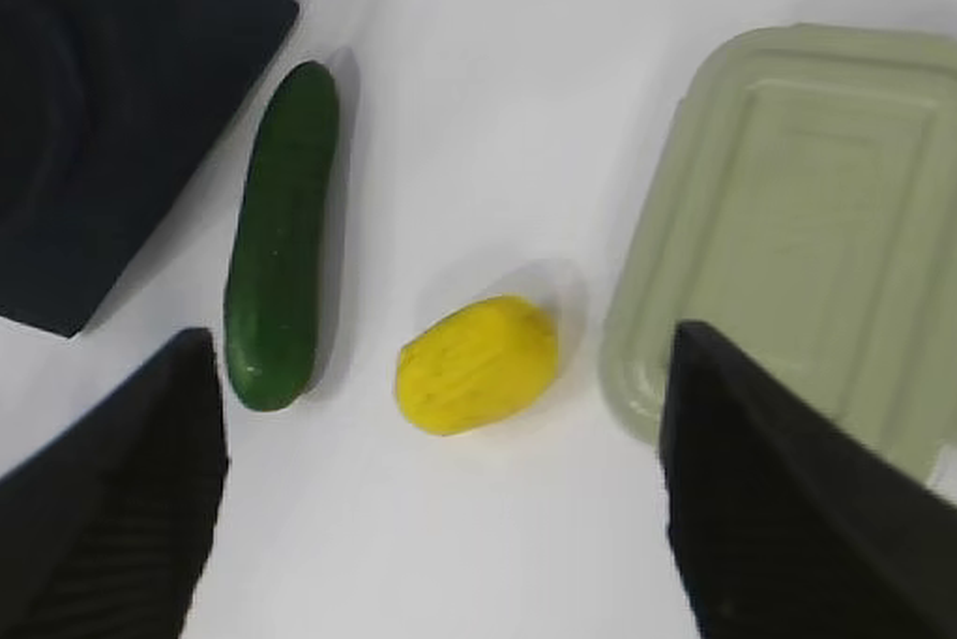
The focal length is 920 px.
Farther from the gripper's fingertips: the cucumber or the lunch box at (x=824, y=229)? cucumber
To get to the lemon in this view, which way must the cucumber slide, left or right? right
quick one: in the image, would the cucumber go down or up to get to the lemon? down
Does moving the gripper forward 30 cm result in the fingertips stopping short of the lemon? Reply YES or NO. NO
